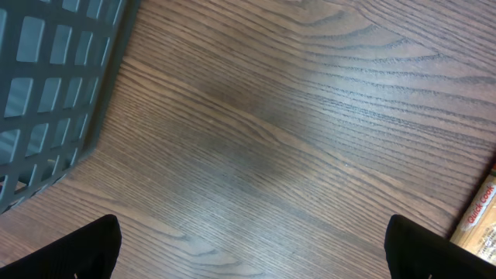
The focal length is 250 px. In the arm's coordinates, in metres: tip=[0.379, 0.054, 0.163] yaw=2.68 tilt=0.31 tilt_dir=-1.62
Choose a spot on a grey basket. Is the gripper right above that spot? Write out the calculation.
Grey basket: pixel (64, 36)
Going straight down, the gripper lands at: (269, 144)
Offset right in the picture ≈ -0.133 m
Offset up in the picture ≈ 0.087 m
Picture right, in the arm's axes = (cos(yaw), sin(yaw)) = (cos(2.68), sin(2.68)) = (-0.895, 0.445)
Picture up, in the arm's axes = (-sin(yaw), cos(yaw)) = (-0.445, -0.895)
Move = offset right × picture right + offset up × picture up = -0.133 × (-0.895, 0.445) + 0.087 × (-0.445, -0.895) = (0.080, -0.137) m
Target = tip + move = (0.379, 0.054) + (0.080, -0.137) = (0.459, -0.083) m
Distance to move = √(0.080² + (-0.137)²) = 0.159 m
Lined up (within 0.02 m)? 0.159 ≥ 0.02, so no
